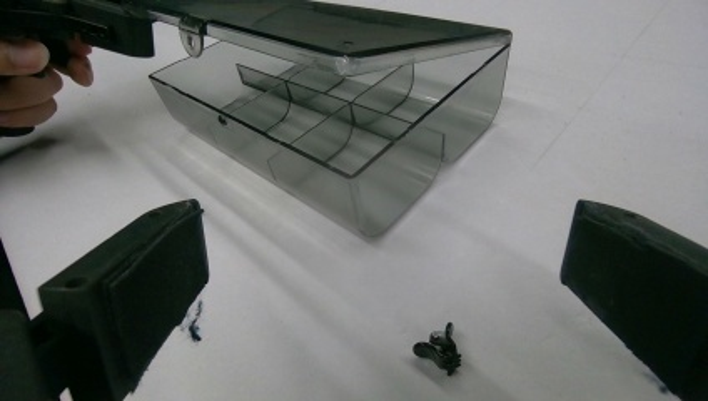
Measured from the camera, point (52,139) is 287 mm away.
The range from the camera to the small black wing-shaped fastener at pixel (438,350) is 120 mm.
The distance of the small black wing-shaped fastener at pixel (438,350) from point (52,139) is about 330 mm.
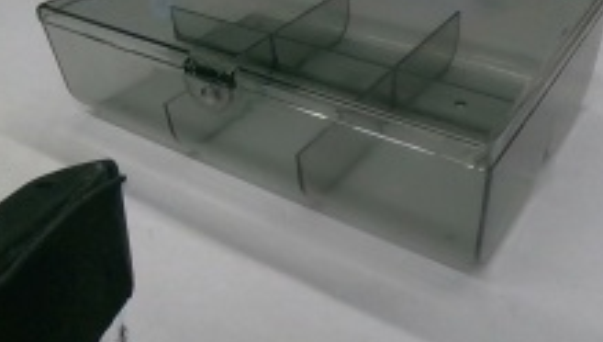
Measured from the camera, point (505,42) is 240 mm away.
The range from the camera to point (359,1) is 271 mm.
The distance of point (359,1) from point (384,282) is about 145 mm.
